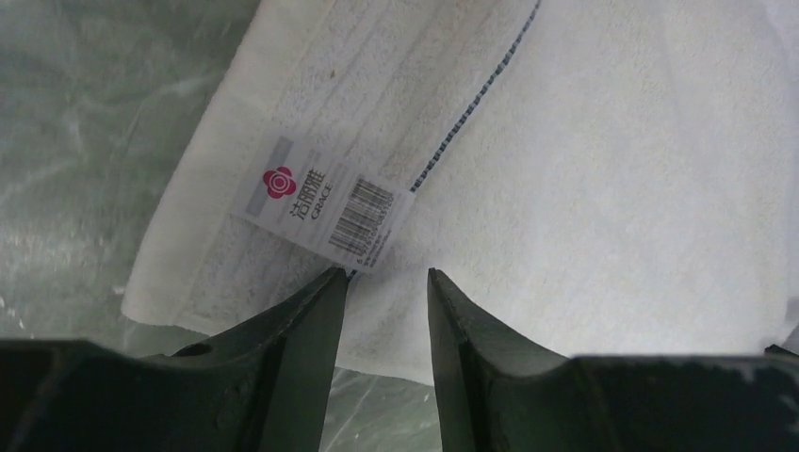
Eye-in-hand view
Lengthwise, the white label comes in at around 0.057 meters.
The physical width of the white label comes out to 0.033 meters.
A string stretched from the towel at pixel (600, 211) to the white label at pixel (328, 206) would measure 0.142 meters.
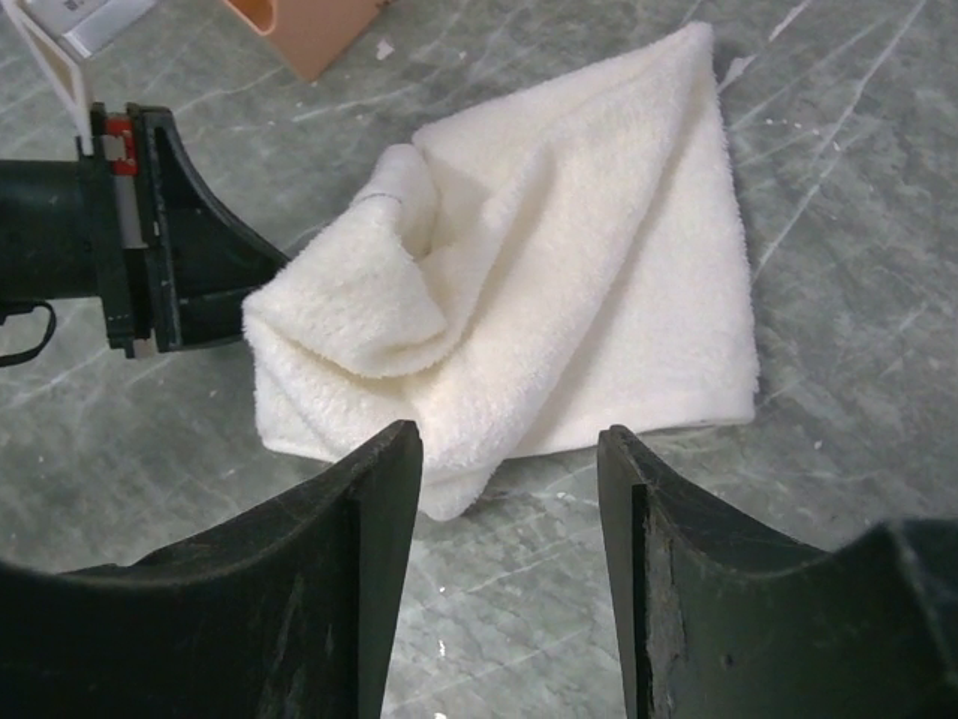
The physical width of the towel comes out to 0.230 meters.
